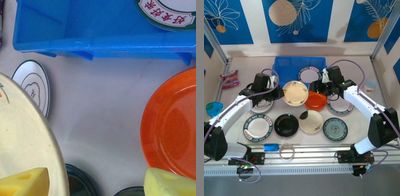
Before approaching the blue plastic bin at (109, 27), the arm must first move 20mm to the right and 61mm up.
Projected onto the approach axis, the distance from the fingertips to the cream plate at (7, 139) comes to 73mm.
Relative to the gripper, the cream plate at (7, 139) is on the left.
Centering the tool tip on the orange plate at (192, 130) calls for a sideways translation of 110mm to the right.
The range from the camera to the blue plastic bin at (109, 27) is 285mm.
